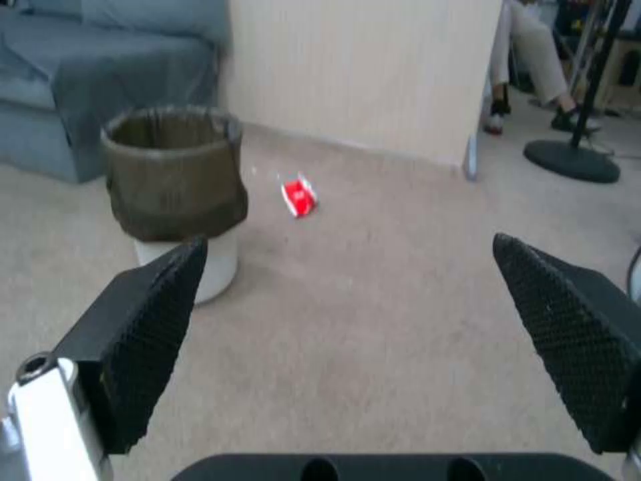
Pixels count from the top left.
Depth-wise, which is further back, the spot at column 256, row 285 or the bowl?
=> can't see any bowl
